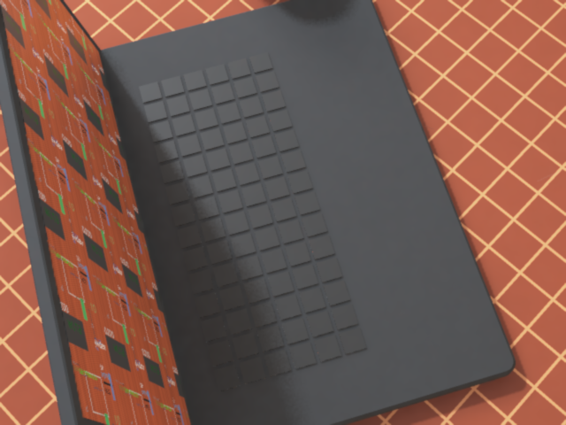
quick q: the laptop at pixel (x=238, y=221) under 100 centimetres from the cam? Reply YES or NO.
YES

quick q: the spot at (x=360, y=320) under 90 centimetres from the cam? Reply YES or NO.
YES

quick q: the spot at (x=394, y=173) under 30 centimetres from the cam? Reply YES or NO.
NO

